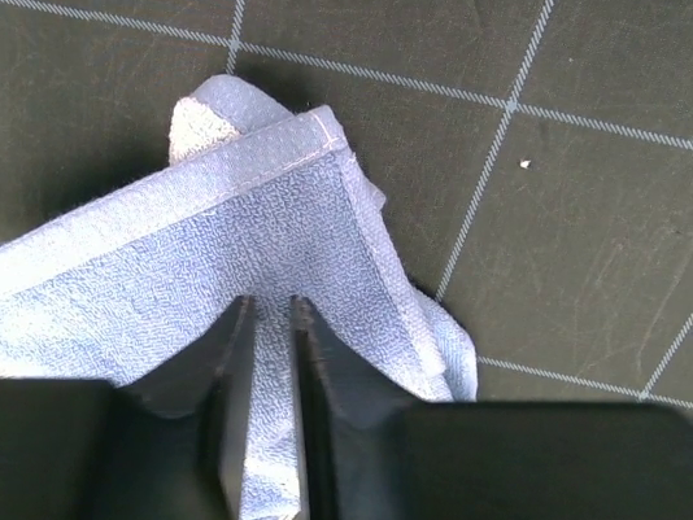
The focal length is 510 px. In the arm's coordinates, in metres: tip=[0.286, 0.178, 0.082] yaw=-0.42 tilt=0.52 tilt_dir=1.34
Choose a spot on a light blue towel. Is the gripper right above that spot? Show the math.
Light blue towel: at (267, 213)
Where the gripper would land: (274, 289)
Error right in the picture ≈ -0.002 m
Error up in the picture ≈ 0.026 m
Picture right, in the arm's axes = (cos(yaw), sin(yaw)) = (cos(-0.42), sin(-0.42)) = (0.913, -0.408)
Picture up, in the arm's axes = (-sin(yaw), cos(yaw)) = (0.408, 0.913)
Move = error right × picture right + error up × picture up = -0.002 × (0.913, -0.408) + 0.026 × (0.408, 0.913) = (0.009, 0.025) m
Goal = tip + move = (0.286, 0.178) + (0.009, 0.025) = (0.295, 0.203) m
Distance to move = √(0.009² + 0.025²) = 0.027 m
Lined up (within 0.02 m)? 0.027 ≥ 0.02, so no
